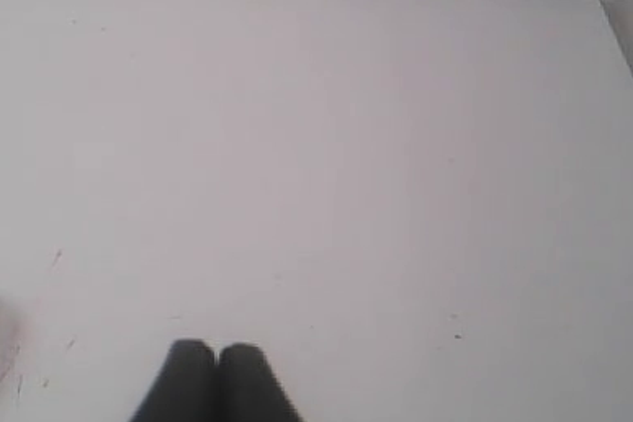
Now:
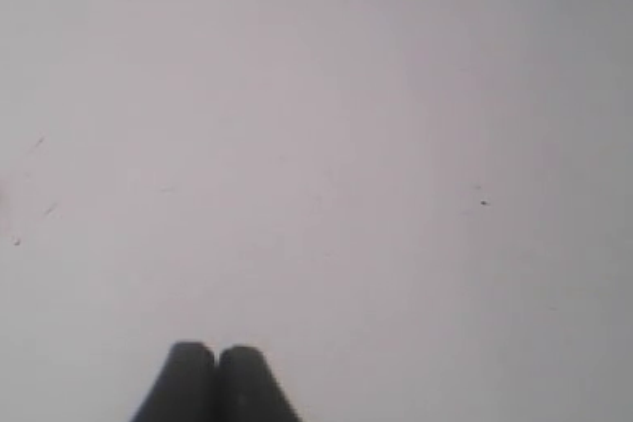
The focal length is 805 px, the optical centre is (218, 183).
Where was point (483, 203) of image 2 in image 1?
[457, 336]
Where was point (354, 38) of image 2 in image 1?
[348, 114]
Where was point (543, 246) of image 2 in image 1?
[507, 390]
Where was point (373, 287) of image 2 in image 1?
out of view
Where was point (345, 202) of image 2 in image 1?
[335, 334]
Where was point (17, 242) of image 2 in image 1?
[45, 383]
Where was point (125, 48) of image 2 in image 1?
[130, 127]
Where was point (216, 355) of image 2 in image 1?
on the gripper
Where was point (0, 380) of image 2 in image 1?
out of view
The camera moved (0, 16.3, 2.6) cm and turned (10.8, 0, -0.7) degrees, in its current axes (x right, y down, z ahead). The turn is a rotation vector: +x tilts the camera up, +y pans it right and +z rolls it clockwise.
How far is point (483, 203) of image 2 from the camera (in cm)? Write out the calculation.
Same point in image 1: (457, 336)
Lens distortion: small
Without the rotation = (457, 336) rotated by (-10.8, 0, 0.7) degrees = (468, 504)
Parallax in y = 504 - 203 = 301 px
Pixels from centre = 504 - 183 = 321 px
Depth = (focal length · move down - pixels from centre · move ahead) / parallax = (805 · 16.3 - 321 · 2.6) / 301 = (13121.5 - 834.6) / 301 = 12286.9 / 301 = 40.8 cm
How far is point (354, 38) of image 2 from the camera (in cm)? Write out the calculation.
Same point in image 1: (348, 114)
Lens distortion: small
Without the rotation = (348, 114) rotated by (-10.8, 0, 0.7) degrees = (348, 268)
Parallax in y = 268 - 38 = 230 px
Pixels from centre = 268 - 183 = 85 px
Depth = (focal length · move down - pixels from centre · move ahead) / parallax = (805 · 16.3 - 85 · 2.6) / 230 = (13121.5 - 221) / 230 = 12900.5 / 230 = 56.1 cm
